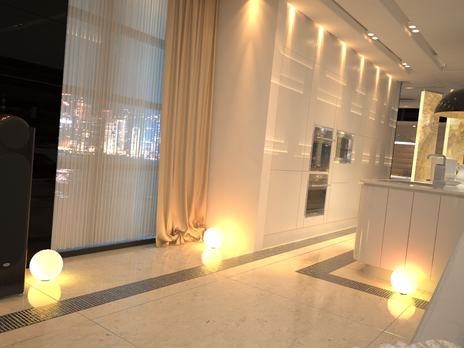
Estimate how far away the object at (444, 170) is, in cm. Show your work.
Edges: (444, 164), (444, 180)
Physical size ~ 15.0 cm
Size in pixels = 180 - 164 = 16 px
Focal length ~ 400 px
Distance = focal length * physical size / size in pixels = 400 * 15.0 / 16 = 375.0 cm
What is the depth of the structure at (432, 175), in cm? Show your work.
Edges: (436, 154), (436, 180)
Physical size ~ 25.4 cm
Size in pixels = 180 - 154 = 26 px
Distance = focal length * physical size / size in pixels = 400 * 25.4 / 26 = 390.8 cm
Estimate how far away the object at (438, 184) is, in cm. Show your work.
Edges: (432, 183), (445, 184)
Physical size ~ 12.2 cm
Size in pixels = sqrt((445 - 432)**2 + (184 - 183)**2) = 13 px
Distance = focal length * physical size / size in pixels = 400 * 12.2 / 13 = 375.4 cm
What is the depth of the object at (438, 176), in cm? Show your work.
Edges: (439, 164), (439, 186)
Physical size ~ 20.4 cm
Size in pixels = 186 - 164 = 22 px
Distance = focal length * physical size / size in pixels = 400 * 20.4 / 22 = 370.9 cm
